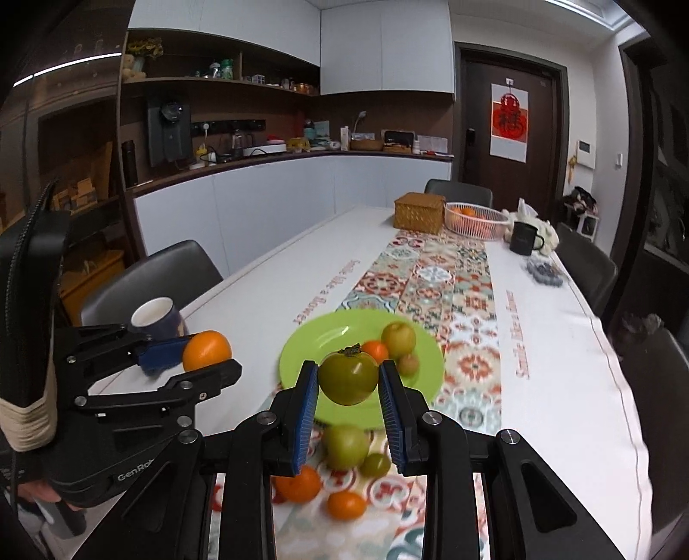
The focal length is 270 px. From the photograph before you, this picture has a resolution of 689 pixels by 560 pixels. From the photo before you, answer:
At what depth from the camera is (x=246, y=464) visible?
5.4 centimetres

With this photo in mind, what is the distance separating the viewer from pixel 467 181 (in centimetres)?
196.3

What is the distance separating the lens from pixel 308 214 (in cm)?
171.2

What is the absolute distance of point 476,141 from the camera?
1757mm

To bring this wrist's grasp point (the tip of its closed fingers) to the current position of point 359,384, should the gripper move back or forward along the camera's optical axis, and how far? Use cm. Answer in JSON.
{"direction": "back", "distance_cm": 2.1}

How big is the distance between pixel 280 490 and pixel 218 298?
42.1 cm

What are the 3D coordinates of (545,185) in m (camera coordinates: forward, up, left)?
(1.660, 0.956, -1.690)

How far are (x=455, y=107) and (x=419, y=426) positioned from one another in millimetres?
2247

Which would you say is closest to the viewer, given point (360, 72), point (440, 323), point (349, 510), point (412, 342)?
point (349, 510)

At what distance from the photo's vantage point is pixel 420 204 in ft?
2.712

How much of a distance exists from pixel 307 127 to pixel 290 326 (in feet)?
7.348

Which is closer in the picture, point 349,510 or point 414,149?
point 349,510

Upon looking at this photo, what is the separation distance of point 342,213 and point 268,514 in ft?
3.601

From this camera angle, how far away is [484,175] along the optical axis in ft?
6.149

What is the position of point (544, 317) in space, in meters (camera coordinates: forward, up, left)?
(0.438, -0.043, -0.405)

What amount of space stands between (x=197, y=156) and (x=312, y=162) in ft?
2.511

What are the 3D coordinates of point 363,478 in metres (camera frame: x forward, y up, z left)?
(0.221, -0.182, -0.015)

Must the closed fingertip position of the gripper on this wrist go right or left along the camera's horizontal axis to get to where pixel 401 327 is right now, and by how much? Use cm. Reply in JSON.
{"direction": "right", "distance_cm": 6.9}

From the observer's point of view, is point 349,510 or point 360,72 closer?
point 349,510

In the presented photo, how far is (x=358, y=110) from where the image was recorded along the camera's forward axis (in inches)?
72.00

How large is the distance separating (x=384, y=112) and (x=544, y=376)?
2.181 meters

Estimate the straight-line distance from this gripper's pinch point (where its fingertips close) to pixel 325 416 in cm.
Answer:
16.8

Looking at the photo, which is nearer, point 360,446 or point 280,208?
point 360,446

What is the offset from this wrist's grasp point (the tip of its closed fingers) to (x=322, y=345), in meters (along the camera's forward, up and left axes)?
(0.256, -0.035, 0.039)

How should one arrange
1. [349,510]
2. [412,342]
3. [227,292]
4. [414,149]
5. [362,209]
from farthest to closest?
[414,149] > [362,209] > [227,292] > [412,342] > [349,510]

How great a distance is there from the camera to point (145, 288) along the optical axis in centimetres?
44.4

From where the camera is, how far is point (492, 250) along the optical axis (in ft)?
2.426
